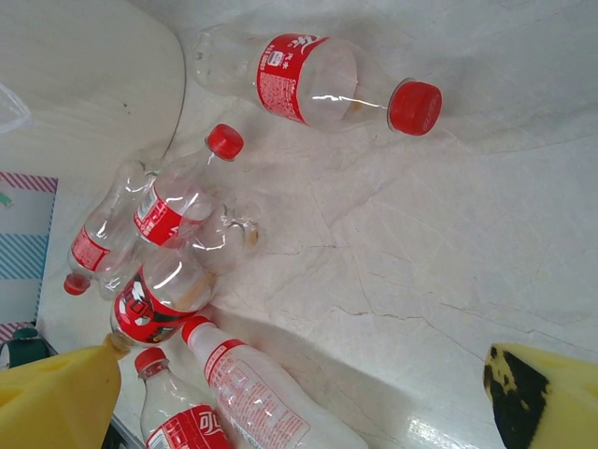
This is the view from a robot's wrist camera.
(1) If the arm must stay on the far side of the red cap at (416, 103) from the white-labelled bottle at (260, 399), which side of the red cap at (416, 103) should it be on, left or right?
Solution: Right.
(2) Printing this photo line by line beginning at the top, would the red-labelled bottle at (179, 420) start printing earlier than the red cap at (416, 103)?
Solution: No.
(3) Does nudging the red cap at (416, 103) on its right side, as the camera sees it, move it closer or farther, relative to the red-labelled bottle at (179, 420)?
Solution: Closer.
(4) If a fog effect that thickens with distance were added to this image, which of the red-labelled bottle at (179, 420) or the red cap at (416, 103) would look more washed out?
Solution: The red-labelled bottle.
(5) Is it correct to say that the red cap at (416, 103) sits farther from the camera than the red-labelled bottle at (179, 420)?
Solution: No.
